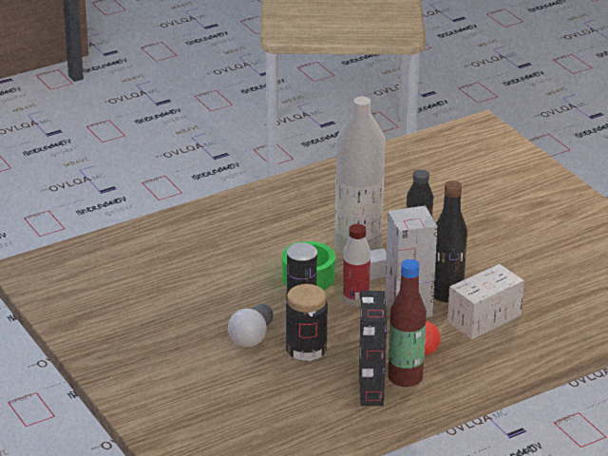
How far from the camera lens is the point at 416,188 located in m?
3.520

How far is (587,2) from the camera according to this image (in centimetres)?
630.1

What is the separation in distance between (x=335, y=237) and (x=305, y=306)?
0.366 meters

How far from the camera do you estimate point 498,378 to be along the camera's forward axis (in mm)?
3273

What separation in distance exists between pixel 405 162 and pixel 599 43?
93.38 inches

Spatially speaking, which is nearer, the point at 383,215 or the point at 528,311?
the point at 528,311

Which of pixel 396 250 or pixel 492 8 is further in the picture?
pixel 492 8

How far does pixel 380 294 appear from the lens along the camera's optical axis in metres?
3.172

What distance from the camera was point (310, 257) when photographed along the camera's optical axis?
131.47 inches

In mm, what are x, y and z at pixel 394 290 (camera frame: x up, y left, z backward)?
(-109, -159, -3382)

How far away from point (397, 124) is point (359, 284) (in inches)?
88.95

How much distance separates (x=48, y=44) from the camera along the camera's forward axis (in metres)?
5.875

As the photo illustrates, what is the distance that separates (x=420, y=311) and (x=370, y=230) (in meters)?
0.393

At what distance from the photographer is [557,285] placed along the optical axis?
11.493 feet

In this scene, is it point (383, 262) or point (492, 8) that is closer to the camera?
point (383, 262)

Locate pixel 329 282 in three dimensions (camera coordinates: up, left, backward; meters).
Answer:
(-0.099, -0.046, -3.487)

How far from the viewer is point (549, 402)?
4.560 metres
